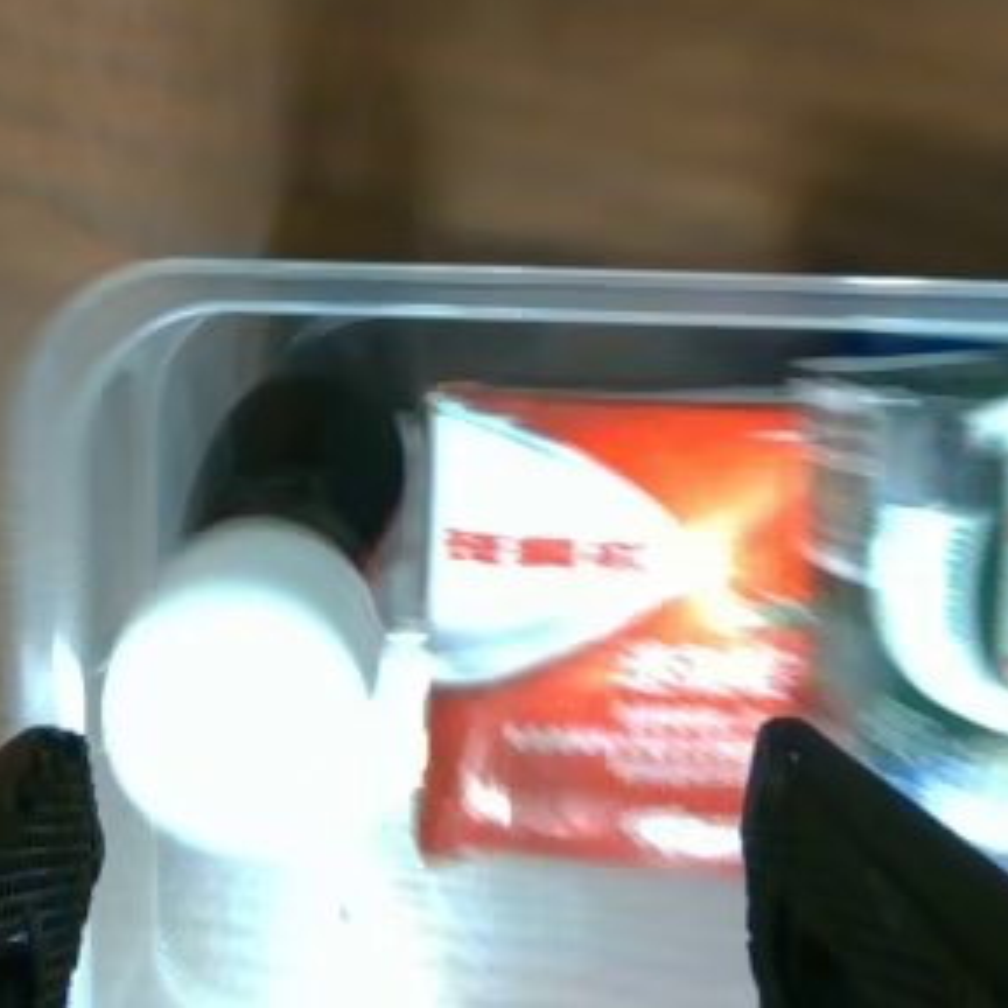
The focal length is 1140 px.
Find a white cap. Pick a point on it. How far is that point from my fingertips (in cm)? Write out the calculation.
Where the fingertips would meet: at (380, 782), depth ≈ 9.5 cm
White cap: at (236, 680), depth ≈ 11.8 cm
Ahead = object depth - fingertip depth = 11.8 - 9.5 = 2.3 cm
Right of the fingertips ≈ -1.5 cm
Down from the fingertips ≈ -0.3 cm
Distance = √(ahead² + right² + down²) = √(2.3² + (-1.5)² + (-0.3)²) = 2.8 cm
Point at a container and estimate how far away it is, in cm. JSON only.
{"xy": [376, 932], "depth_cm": 25.5}
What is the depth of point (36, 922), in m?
0.08
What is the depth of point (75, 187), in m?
0.22
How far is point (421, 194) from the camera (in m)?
0.22
